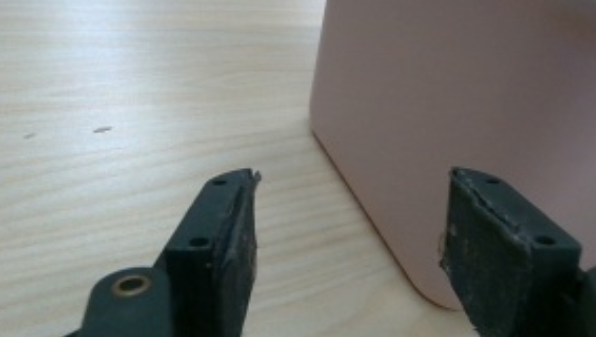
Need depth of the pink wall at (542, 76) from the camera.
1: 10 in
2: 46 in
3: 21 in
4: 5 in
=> 4
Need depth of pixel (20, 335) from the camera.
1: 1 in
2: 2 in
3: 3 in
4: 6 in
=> 4
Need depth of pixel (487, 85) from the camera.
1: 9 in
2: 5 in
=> 2
